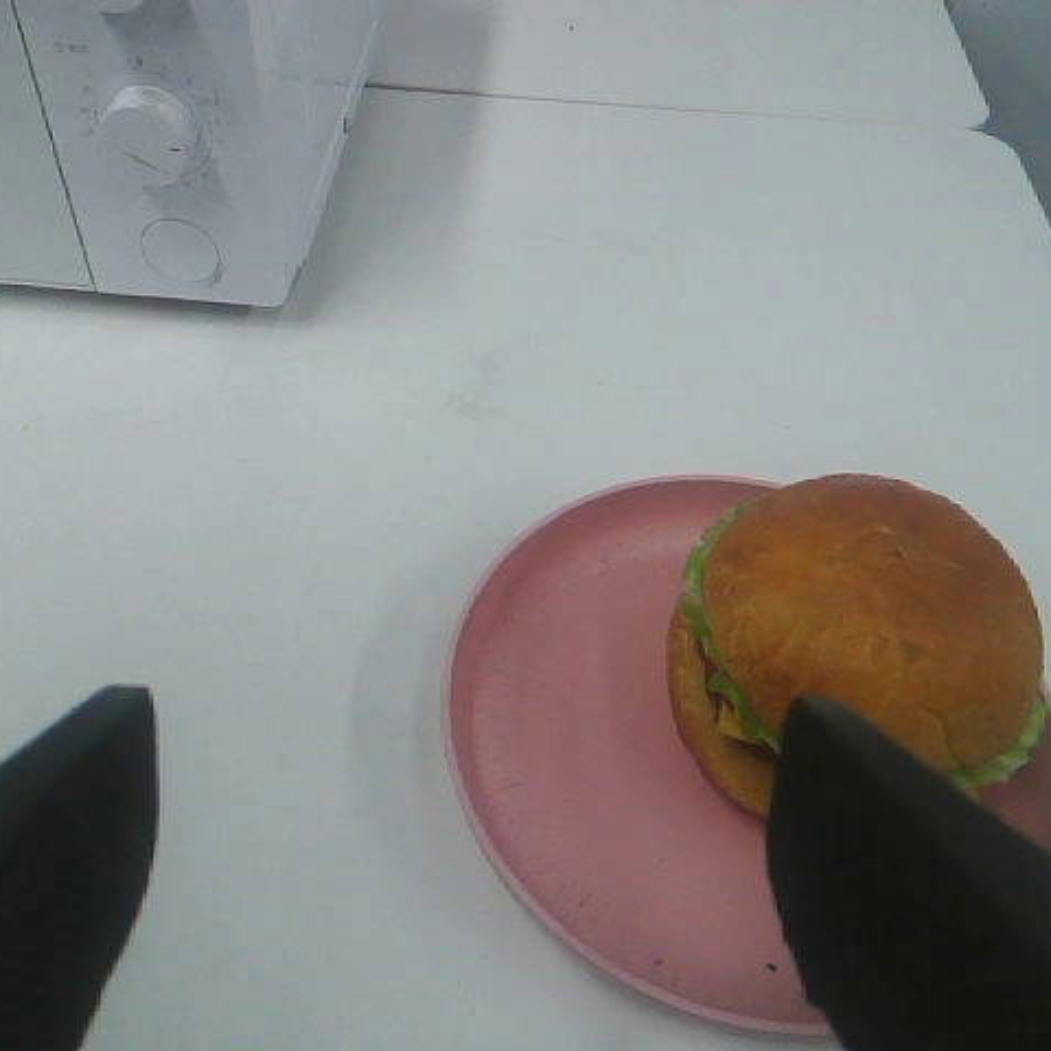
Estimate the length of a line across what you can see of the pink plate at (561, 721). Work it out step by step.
Actual span ≈ 18.6 cm
Opposite edges: (595, 495), (648, 995)
Apparent span = sqrt((648 - 595)^2 + (995 - 495)^2) = 503 px
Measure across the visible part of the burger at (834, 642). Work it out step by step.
Actual span ≈ 12.5 cm
Opposite edges: (668, 656), (1041, 625)
Apparent span = sqrt((1041 - 668)^2 + (656 - 625)^2) = 374 px
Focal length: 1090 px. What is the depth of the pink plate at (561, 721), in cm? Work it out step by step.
Depth = focal length * actual span / apparent span = 1090 * 18.6 / 503 = 40.3 cm
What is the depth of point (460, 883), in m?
0.359
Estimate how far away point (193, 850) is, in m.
0.365
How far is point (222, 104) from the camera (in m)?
0.442
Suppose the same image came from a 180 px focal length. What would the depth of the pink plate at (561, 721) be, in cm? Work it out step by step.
Depth = focal length * actual span / apparent span = 180 * 18.6 / 503 = 6.7 cm
